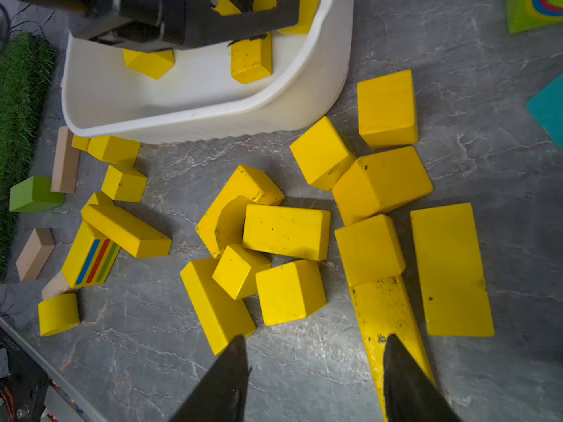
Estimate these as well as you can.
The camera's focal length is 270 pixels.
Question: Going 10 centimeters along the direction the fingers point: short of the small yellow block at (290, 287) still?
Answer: No.

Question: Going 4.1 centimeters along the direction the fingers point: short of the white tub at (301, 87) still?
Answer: Yes.

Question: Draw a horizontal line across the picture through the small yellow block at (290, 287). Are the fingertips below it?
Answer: Yes.

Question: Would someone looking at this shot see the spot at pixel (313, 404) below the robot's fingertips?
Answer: Yes.

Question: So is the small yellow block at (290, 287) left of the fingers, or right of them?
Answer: left

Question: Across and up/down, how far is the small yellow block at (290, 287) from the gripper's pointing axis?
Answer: Left by 1.4 centimeters and down by 2.5 centimeters.

